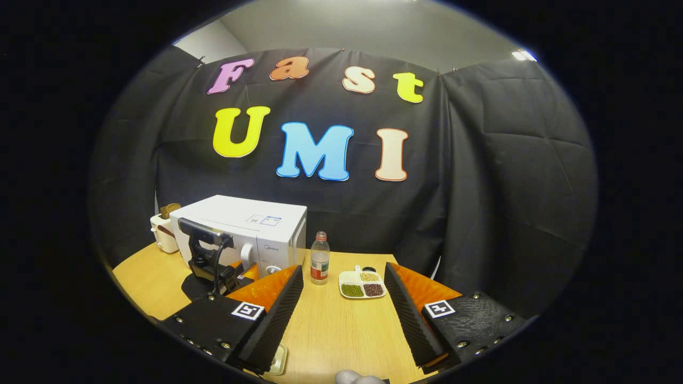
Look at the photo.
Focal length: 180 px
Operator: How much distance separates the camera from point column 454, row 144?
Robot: Somewhere near 27.3 in.
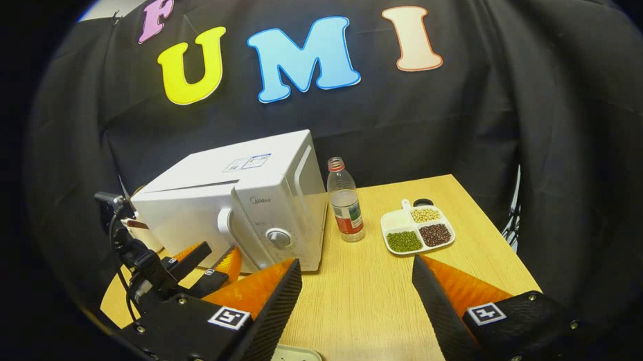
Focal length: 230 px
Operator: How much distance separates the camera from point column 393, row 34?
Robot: Somewhere near 21.7 in.
